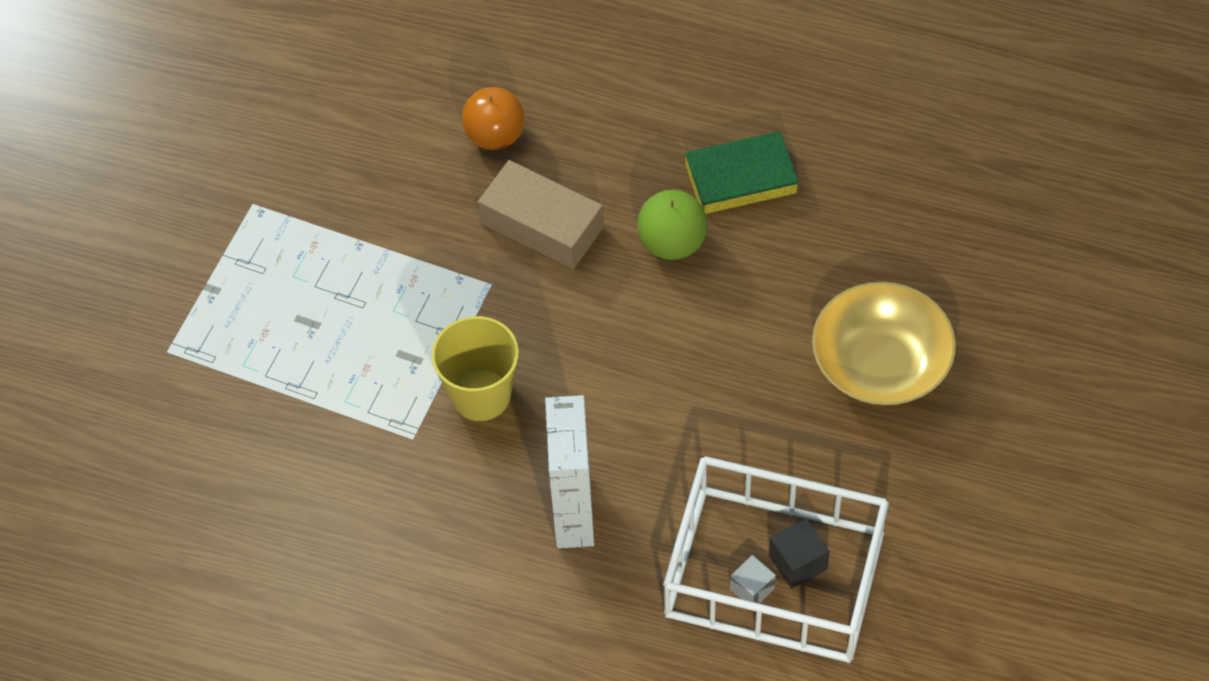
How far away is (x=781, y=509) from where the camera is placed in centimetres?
251.8

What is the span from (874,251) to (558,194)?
1.171 feet

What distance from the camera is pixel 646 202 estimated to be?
266.4 cm

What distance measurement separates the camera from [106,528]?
2538 millimetres

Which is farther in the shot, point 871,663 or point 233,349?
point 233,349

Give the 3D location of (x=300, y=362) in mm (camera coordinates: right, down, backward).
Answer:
(-331, 24, -2635)

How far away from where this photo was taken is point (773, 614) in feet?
7.82

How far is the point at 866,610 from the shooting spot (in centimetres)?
246.5

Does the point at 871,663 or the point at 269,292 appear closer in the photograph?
the point at 871,663

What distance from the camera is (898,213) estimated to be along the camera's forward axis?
2714 mm

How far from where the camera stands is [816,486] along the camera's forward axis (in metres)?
2.45

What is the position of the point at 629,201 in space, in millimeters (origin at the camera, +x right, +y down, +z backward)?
(28, -157, -2732)

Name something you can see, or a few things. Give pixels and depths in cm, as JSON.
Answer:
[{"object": "block", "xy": [752, 581], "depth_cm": 245.0}]

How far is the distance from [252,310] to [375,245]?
0.16m

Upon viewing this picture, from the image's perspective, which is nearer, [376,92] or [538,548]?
[538,548]

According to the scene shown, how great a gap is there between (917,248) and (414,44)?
646mm

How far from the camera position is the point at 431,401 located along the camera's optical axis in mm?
2606

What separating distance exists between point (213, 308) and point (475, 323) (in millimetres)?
317
